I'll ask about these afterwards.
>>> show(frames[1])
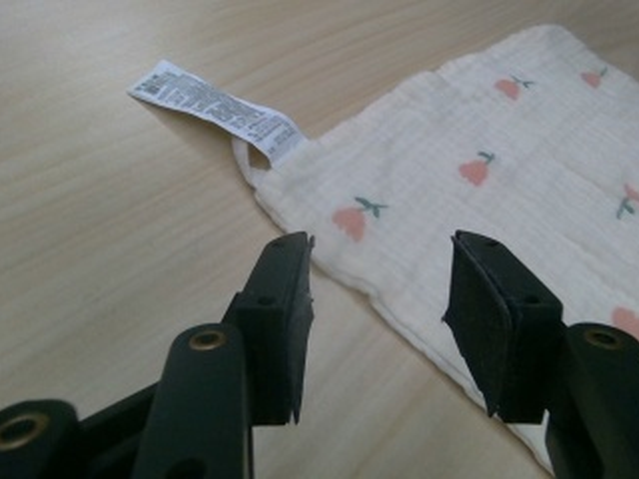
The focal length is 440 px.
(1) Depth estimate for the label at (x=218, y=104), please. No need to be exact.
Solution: 22 centimeters
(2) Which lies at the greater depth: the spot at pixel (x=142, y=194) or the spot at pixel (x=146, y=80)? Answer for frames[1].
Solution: the spot at pixel (x=146, y=80)
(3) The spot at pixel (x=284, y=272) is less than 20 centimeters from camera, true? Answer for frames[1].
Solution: yes
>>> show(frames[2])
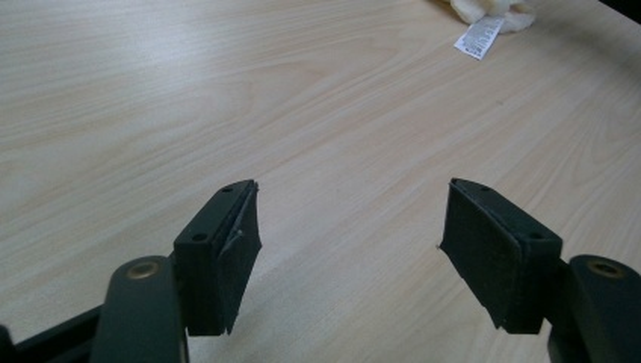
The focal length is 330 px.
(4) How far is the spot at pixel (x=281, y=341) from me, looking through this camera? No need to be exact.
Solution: 14 centimeters
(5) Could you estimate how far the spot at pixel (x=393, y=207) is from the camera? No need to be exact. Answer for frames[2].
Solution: 19 centimeters
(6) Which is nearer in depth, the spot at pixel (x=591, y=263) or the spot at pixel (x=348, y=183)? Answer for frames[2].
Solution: the spot at pixel (x=591, y=263)
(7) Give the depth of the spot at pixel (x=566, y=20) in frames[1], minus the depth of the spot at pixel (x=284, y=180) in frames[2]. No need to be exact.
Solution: 14 centimeters
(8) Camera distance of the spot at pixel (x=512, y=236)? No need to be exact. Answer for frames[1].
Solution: 21 centimeters
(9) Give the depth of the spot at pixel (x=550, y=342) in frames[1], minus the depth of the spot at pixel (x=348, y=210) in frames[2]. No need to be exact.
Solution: -11 centimeters
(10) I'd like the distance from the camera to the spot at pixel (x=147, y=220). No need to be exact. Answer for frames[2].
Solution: 15 centimeters
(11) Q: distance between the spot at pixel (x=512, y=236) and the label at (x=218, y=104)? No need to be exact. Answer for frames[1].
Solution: 16 centimeters
